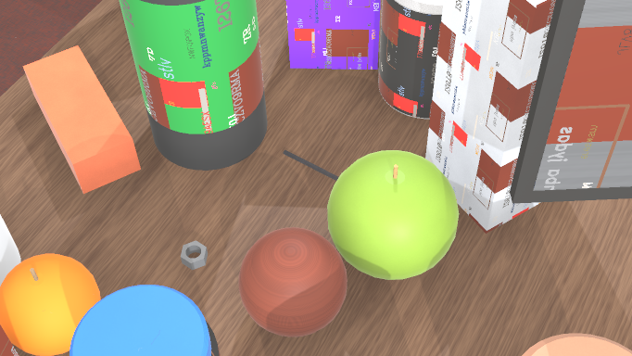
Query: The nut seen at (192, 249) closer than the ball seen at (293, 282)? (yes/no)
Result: No.
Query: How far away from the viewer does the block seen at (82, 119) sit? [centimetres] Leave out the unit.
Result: 62.6
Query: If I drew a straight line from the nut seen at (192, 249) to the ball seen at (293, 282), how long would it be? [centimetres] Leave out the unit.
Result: 11.2
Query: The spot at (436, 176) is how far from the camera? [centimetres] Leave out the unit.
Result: 54.0
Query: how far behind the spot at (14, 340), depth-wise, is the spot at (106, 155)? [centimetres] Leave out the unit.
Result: 9.6
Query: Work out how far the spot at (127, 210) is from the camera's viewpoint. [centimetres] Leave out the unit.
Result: 61.5
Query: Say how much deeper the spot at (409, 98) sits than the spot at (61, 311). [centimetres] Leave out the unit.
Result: 13.9
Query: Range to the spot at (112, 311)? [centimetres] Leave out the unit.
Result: 41.8
